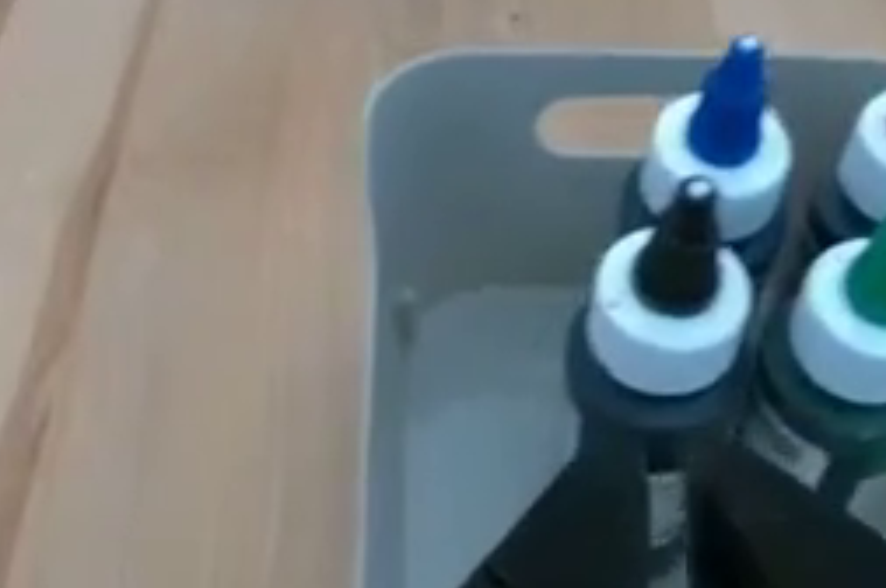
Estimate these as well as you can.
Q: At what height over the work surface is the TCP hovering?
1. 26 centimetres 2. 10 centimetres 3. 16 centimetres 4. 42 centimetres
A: 3
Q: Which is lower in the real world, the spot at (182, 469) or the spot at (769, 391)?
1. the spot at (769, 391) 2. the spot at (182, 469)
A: 2
